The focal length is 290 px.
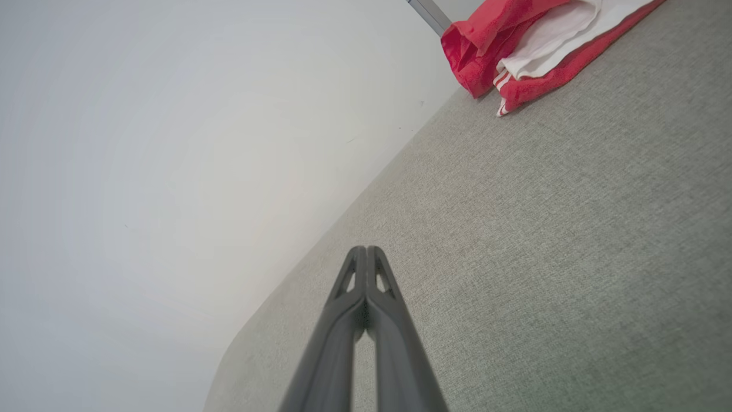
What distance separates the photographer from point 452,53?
30.7cm

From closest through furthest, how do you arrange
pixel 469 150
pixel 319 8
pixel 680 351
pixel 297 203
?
1. pixel 680 351
2. pixel 469 150
3. pixel 319 8
4. pixel 297 203

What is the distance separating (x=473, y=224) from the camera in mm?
215

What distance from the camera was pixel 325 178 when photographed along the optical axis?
651 mm

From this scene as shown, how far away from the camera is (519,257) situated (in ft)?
0.575

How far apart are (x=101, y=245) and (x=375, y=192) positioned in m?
0.704

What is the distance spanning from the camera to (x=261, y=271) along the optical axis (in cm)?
75.2

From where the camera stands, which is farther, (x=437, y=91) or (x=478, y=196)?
(x=437, y=91)

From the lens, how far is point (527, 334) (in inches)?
5.94

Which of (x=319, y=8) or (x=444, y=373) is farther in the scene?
(x=319, y=8)

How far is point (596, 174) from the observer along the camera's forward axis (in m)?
0.164

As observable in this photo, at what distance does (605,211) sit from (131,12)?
631 mm

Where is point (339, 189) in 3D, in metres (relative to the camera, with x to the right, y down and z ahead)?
(-0.062, -0.038, 0.670)

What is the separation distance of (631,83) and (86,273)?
1046mm

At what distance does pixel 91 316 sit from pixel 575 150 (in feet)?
3.752

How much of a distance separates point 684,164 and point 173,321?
101.7 centimetres

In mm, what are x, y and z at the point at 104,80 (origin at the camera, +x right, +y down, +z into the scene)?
(-438, -210, 461)

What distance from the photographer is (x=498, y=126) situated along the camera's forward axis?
0.825 feet

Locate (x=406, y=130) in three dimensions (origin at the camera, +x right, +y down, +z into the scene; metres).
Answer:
(0.085, -0.158, 0.607)

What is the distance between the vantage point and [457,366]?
0.172 metres

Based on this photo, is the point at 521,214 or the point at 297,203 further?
the point at 297,203

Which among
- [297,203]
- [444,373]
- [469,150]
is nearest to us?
[444,373]

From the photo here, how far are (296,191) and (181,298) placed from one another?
438 millimetres
